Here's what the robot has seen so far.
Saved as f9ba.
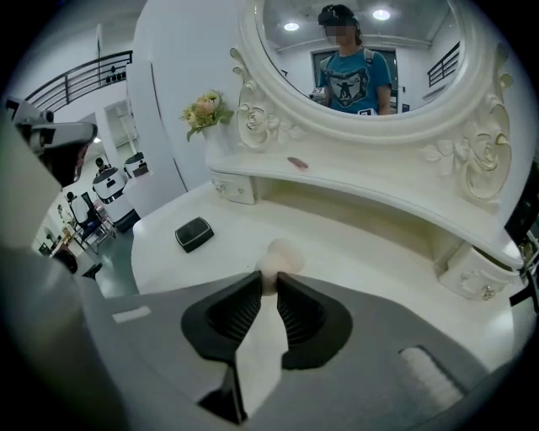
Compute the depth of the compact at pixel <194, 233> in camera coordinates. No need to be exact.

That's 218 millimetres.

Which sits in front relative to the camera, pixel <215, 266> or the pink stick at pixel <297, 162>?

Pretty sure it's pixel <215, 266>.

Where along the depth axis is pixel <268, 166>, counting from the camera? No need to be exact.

About 247 millimetres from the camera.

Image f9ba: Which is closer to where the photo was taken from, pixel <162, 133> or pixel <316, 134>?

Pixel <316, 134> sits closer.

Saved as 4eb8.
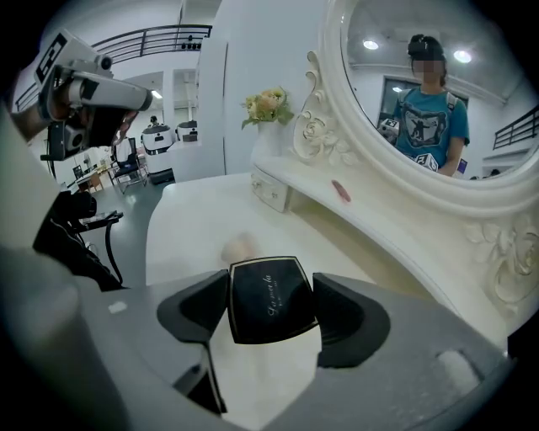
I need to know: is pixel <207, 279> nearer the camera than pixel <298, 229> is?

yep

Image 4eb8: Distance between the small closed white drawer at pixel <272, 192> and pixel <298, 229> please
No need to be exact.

They're about 103 millimetres apart.

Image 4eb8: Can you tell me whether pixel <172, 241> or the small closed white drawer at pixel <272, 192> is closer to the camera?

I'd say pixel <172, 241>.

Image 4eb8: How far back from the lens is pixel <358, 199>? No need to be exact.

198 millimetres from the camera.

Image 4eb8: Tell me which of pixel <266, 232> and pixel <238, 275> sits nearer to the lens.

Pixel <238, 275> is closer.

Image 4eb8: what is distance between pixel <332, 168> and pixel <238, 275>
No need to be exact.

It's about 300 millimetres.

